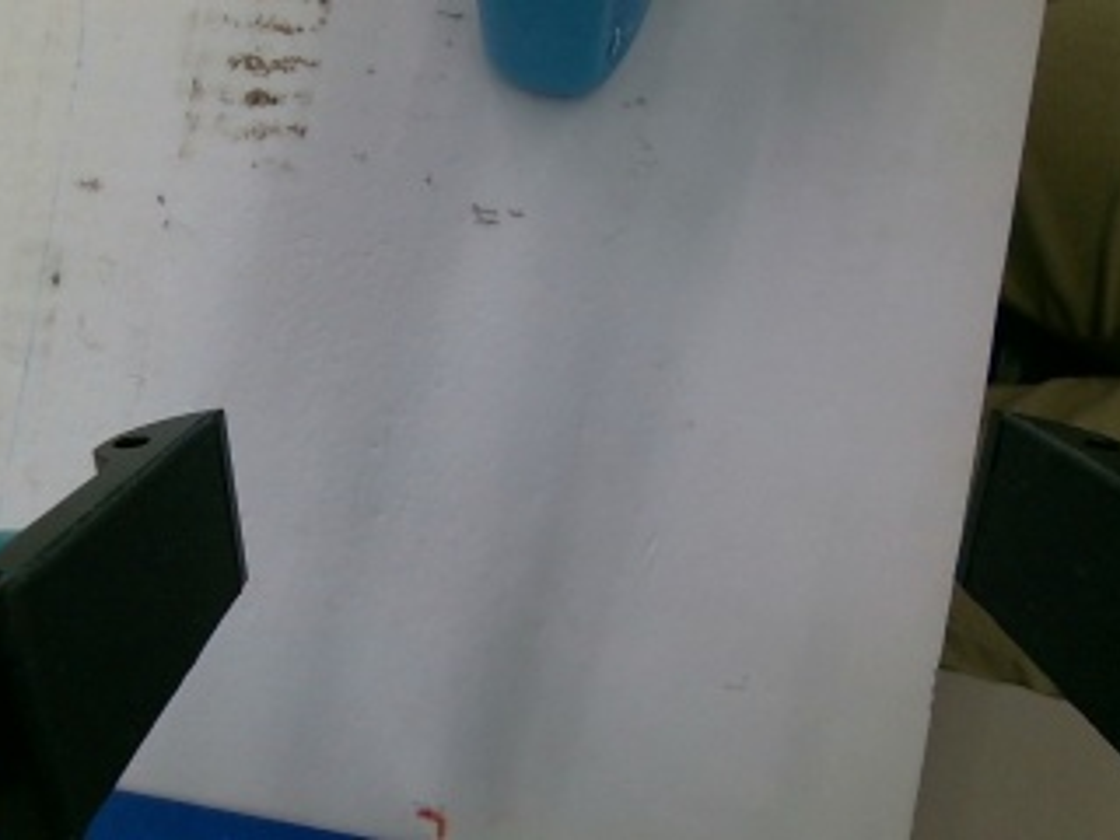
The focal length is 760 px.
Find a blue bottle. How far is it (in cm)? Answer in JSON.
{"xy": [554, 40], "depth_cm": 20.7}
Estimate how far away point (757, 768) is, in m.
0.233
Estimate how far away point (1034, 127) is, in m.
0.371
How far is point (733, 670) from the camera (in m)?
0.234
